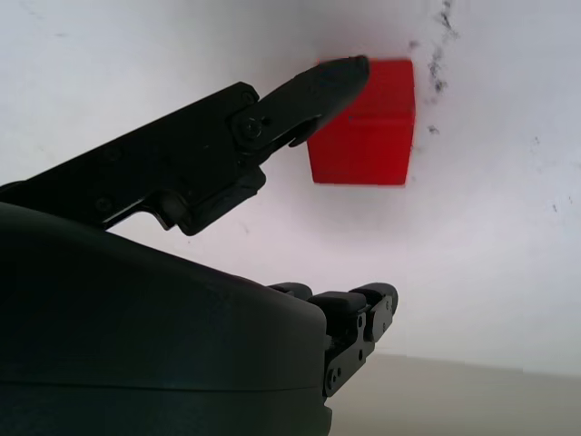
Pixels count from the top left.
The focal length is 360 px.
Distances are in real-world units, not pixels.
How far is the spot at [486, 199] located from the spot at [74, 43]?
11.5 inches
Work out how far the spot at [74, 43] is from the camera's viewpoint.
8.2 inches
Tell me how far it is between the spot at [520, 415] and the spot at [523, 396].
1.7 inches
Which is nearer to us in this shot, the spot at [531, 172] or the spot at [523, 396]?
the spot at [531, 172]
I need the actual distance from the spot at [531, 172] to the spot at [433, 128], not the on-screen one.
3.1 inches
